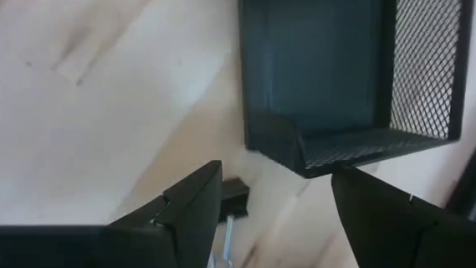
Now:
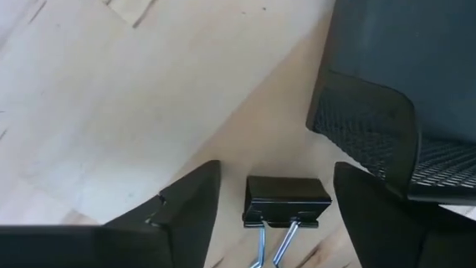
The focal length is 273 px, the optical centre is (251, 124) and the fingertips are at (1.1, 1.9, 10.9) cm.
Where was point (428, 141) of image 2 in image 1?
[331, 134]
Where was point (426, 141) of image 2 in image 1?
[328, 135]
